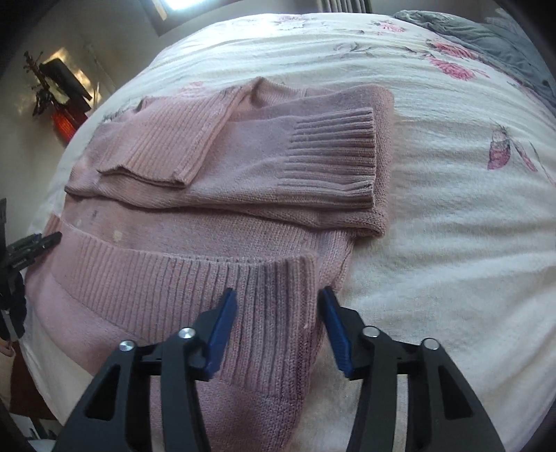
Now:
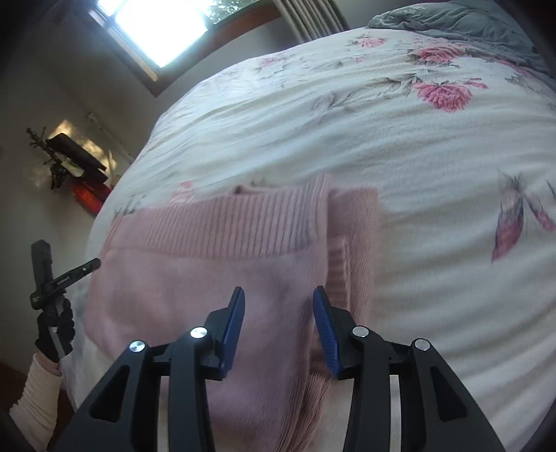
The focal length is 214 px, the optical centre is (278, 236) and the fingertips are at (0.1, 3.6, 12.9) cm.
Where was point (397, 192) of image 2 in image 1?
[408, 106]
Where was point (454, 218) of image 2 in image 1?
[456, 132]
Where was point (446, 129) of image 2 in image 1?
[450, 85]
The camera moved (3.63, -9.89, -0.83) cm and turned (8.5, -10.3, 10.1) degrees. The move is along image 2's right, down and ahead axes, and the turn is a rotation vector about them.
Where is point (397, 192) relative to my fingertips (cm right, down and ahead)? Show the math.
In image 1: (408, 106)
Lens distortion: too large to triangulate
Depth ≈ 16.4 cm
Right of the camera ≈ 10.4 cm
Down from the camera ≈ -3.9 cm
From the fingertips = (right, down, depth) - fingertips = (10.4, -3.9, 16.4) - (0.1, 3.6, 12.9) = (10.3, -7.5, 3.5) cm
Would the fingertips close on that exact spot? no
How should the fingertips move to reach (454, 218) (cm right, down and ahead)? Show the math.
In image 1: (456, 132)
Lens distortion: too large to triangulate
Depth ≈ 12.6 cm
Right of the camera ≈ 13.9 cm
Down from the camera ≈ -1.4 cm
From the fingertips = (right, down, depth) - fingertips = (13.9, -1.4, 12.6) - (0.1, 3.6, 12.9) = (13.8, -5.0, -0.3) cm
Would the fingertips close on that exact spot? no
